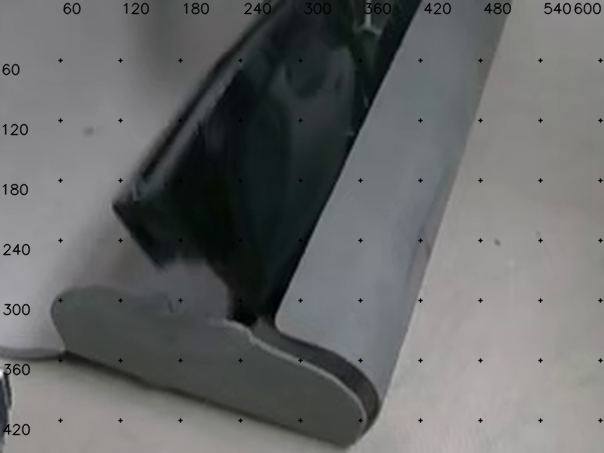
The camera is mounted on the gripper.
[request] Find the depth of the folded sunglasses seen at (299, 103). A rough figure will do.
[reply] 0.18 meters.
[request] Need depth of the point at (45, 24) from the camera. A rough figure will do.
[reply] 0.21 meters.
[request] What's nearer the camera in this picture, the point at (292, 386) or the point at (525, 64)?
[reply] The point at (292, 386).
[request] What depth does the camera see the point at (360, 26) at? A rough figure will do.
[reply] 0.18 meters.
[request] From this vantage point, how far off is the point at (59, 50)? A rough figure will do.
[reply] 0.21 meters.
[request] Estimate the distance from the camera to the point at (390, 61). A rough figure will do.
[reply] 0.19 meters.
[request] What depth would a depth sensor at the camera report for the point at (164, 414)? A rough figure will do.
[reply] 0.17 meters.
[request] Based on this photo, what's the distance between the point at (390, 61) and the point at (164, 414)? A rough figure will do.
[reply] 0.08 meters.
